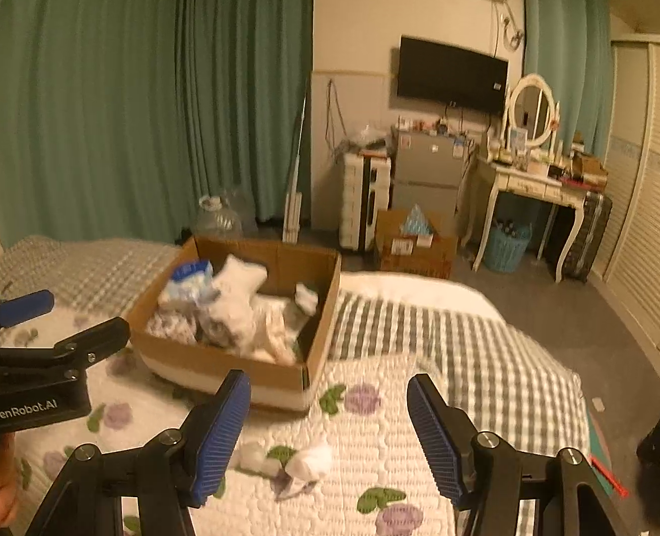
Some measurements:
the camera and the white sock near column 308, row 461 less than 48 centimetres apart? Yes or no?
yes
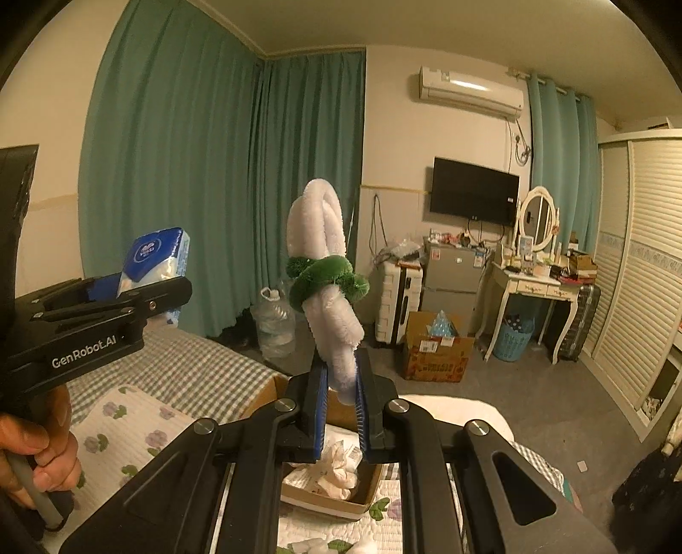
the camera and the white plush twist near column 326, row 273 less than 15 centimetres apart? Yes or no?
yes
